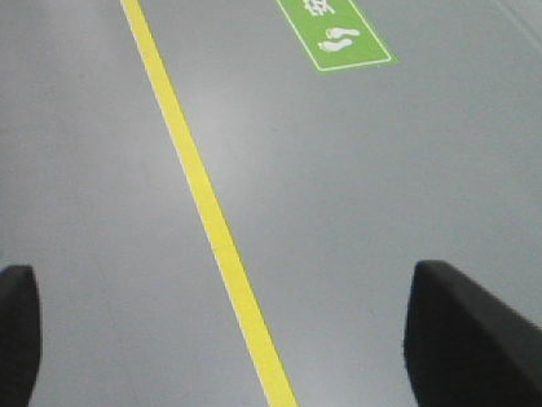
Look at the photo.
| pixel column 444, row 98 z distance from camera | 186.2 cm |
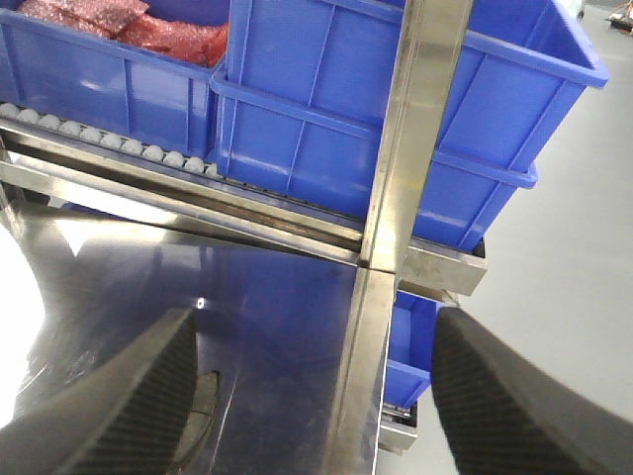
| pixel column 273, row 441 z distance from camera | 51.6 cm |
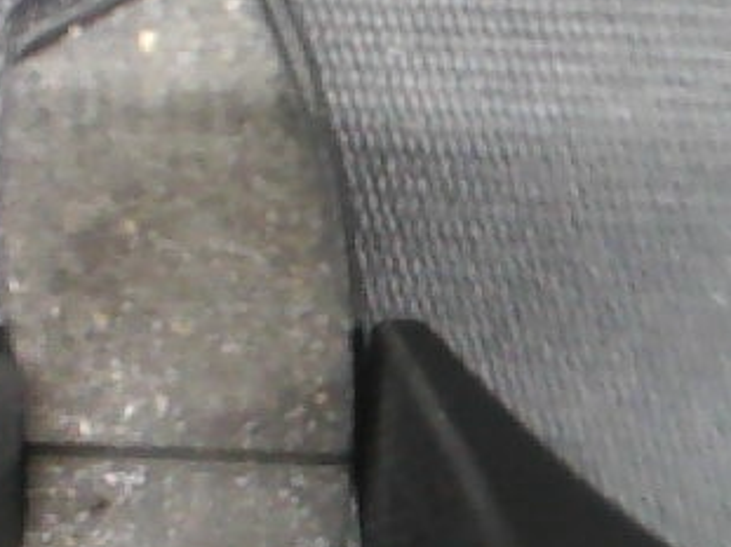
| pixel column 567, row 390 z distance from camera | 15.8 cm |
